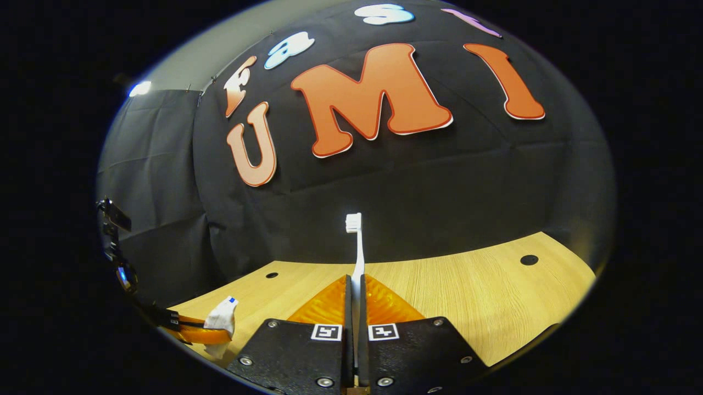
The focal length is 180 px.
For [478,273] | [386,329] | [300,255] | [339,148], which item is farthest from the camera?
[300,255]

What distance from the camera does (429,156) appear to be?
0.385 m

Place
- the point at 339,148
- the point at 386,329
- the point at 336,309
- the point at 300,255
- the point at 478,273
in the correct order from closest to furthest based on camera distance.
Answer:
1. the point at 386,329
2. the point at 336,309
3. the point at 478,273
4. the point at 339,148
5. the point at 300,255

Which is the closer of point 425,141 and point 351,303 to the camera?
point 351,303

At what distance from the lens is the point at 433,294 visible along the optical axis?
1.032 ft

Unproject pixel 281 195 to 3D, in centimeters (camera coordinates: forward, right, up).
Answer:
(61.4, -26.5, 3.1)

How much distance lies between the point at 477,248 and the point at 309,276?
556 mm

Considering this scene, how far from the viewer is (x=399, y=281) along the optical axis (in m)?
0.418

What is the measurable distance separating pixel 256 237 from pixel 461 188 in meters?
0.900

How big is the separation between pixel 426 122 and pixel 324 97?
11.41 inches

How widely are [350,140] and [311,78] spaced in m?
0.277

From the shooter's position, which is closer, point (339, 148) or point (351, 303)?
point (351, 303)

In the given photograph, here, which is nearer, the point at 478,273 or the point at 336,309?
the point at 336,309

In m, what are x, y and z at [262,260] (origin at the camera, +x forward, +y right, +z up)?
(0.839, -0.506, -0.366)

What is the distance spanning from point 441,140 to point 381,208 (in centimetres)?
26.1

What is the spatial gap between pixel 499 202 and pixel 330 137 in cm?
50.5

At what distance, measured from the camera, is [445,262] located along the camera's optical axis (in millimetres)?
430

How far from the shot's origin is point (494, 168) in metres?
0.322

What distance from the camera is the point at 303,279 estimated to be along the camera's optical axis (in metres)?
0.528

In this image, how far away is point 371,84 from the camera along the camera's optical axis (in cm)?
35.3

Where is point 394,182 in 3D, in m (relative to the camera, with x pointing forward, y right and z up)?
(0.447, 0.107, 0.057)

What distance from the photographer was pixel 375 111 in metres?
0.384

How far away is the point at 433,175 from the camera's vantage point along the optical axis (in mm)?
400
